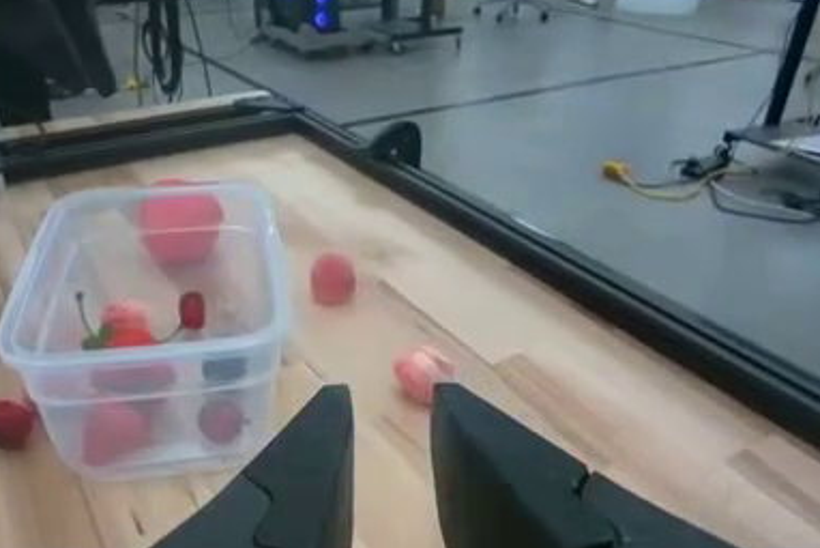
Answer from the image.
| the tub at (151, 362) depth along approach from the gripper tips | 15.1 cm |
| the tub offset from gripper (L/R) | 7.9 cm left |
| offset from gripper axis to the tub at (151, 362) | 7.9 cm left, 6.8 cm down |
